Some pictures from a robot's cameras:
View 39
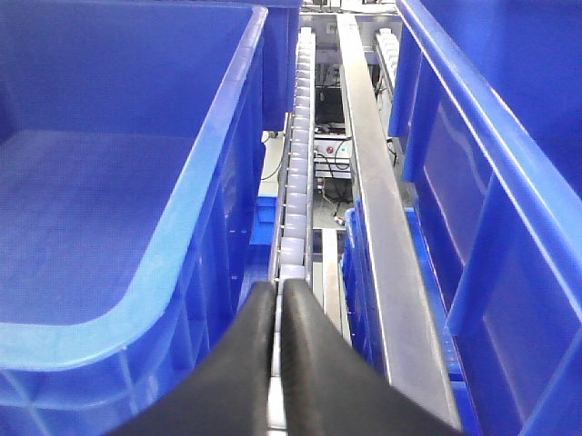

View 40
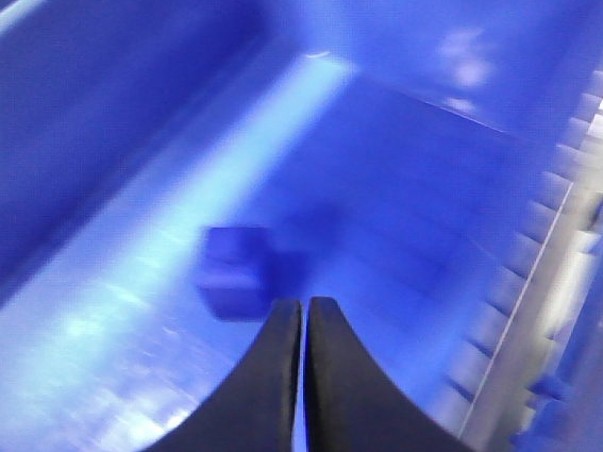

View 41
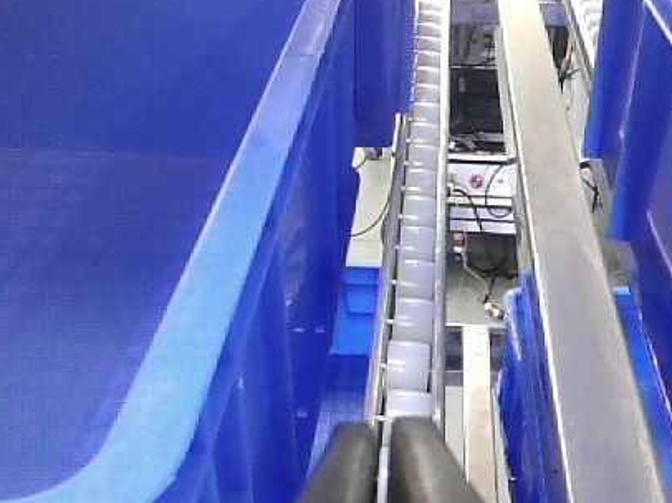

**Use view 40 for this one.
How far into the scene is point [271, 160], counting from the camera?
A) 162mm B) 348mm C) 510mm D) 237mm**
C

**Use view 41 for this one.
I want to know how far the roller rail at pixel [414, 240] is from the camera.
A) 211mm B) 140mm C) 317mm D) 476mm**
D

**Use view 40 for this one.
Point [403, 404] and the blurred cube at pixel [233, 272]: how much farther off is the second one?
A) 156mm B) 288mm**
B

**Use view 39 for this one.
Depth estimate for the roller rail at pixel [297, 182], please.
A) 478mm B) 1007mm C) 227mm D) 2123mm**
A

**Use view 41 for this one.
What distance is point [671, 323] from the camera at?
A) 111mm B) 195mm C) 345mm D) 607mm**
C

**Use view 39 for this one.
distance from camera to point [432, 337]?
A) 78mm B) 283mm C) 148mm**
B

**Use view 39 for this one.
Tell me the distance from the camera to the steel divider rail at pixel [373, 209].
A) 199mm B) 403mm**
B

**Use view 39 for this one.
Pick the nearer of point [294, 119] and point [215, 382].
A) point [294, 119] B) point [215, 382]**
B

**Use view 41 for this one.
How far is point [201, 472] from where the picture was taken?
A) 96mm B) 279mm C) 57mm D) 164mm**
D

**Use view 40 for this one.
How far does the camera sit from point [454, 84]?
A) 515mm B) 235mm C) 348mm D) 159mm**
A

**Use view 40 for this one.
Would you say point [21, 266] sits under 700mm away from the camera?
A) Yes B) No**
A

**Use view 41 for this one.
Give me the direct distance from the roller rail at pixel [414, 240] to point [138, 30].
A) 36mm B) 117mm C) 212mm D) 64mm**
C

